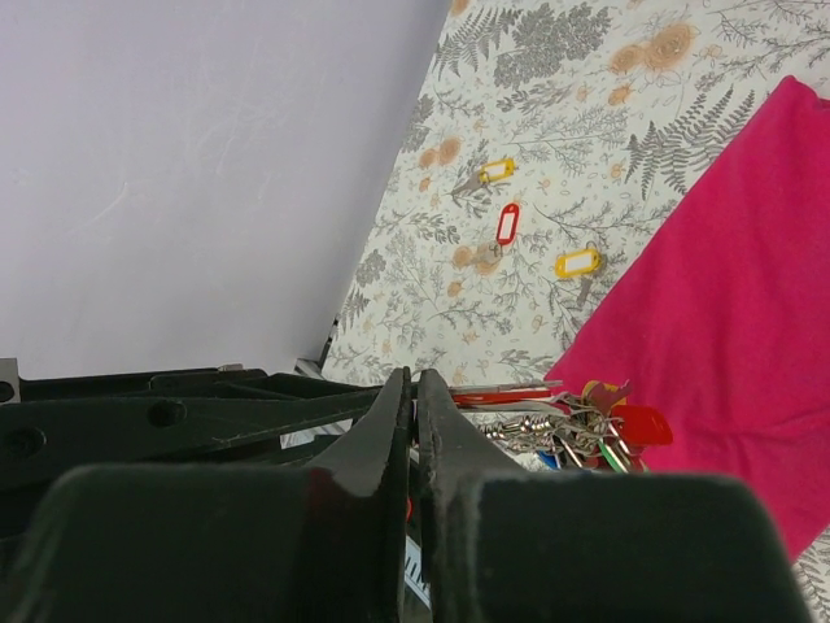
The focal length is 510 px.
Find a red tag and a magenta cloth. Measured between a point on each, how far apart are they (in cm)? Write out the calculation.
Red tag: pixel (509, 221), depth ~ 56.3 cm
Magenta cloth: pixel (716, 321), depth ~ 37.2 cm
Offset across the image ~ 16.2 cm
Depth offset = 56.3 - 37.2 = 19.1 cm
Distance = sqrt(offset across the image**2 + depth offset**2) = sqrt(16.2**2 + 19.1**2) = 25.0 cm
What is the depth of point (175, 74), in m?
0.614
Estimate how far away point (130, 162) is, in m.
0.612
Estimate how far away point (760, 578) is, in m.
0.030
